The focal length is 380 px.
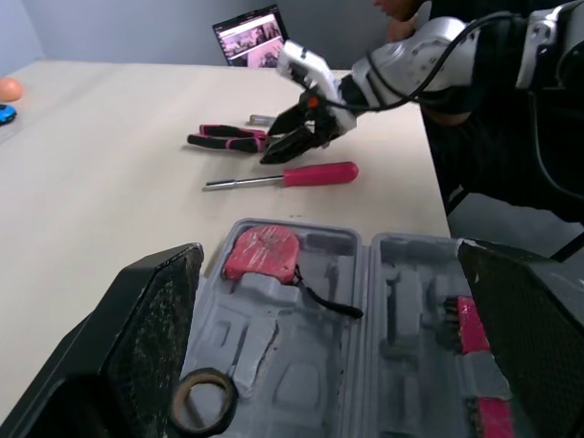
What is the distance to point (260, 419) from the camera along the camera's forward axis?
0.718 feet

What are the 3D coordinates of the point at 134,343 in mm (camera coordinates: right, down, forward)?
(-26, 21, 63)

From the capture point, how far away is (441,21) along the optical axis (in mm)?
334

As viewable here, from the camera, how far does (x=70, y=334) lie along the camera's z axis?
61mm

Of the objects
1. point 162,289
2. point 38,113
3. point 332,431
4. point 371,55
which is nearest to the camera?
point 162,289

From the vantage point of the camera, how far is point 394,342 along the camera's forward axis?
0.26 meters

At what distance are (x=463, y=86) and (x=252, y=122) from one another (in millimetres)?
290

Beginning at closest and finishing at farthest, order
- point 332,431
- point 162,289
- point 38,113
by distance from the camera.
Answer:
point 162,289
point 332,431
point 38,113

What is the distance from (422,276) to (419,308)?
3.7 centimetres

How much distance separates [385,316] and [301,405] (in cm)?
8.6

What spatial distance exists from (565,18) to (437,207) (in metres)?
0.19

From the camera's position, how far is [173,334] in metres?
0.08

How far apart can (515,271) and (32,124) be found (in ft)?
2.22

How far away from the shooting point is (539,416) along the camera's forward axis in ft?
0.23

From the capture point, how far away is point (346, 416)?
21.7 cm

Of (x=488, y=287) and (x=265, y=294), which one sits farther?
(x=265, y=294)

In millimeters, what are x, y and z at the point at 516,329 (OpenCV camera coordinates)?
(47, 23, 76)

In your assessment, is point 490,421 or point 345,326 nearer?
point 490,421

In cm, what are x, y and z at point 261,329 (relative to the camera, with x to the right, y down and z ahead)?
(-2.1, 7.7, 26.2)

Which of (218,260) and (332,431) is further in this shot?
(218,260)

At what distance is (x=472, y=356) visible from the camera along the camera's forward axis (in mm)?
243

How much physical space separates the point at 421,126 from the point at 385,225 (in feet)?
0.72

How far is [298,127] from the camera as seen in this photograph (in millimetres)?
430
